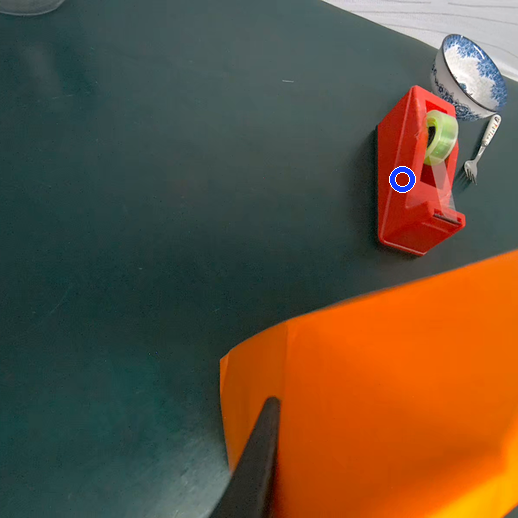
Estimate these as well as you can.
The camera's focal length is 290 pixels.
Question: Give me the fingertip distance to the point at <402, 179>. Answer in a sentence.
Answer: The gap is 25 cm.

